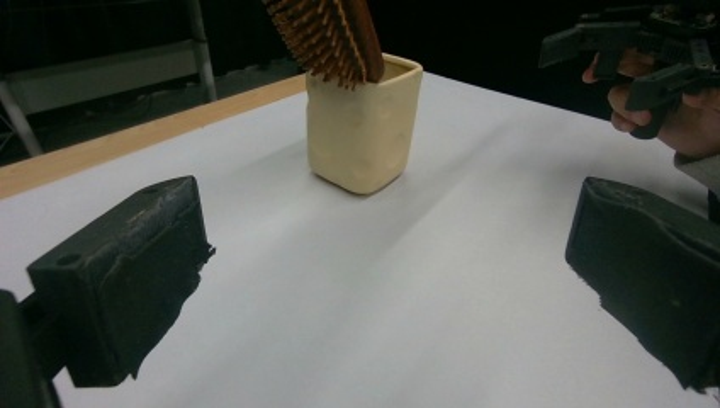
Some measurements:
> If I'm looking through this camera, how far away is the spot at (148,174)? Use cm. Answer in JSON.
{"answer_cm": 35.9}
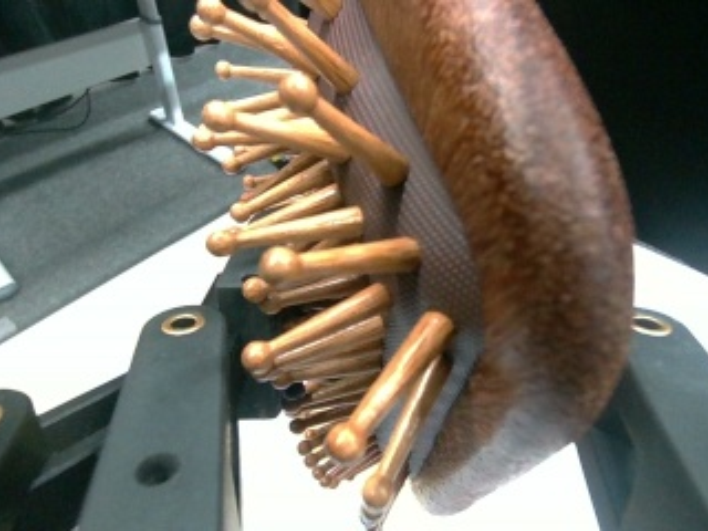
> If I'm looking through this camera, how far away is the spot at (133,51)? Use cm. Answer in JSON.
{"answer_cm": 148.9}
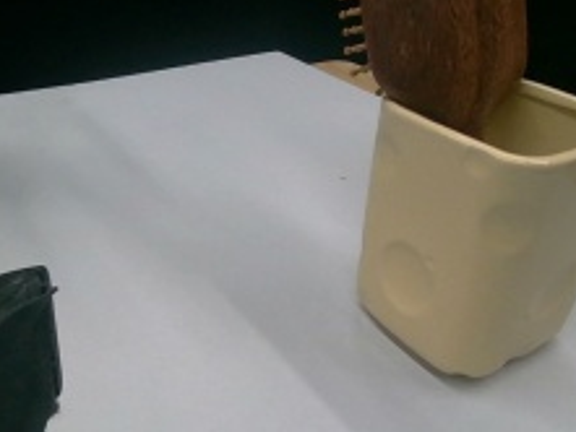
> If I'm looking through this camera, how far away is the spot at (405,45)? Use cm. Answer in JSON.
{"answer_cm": 22.4}
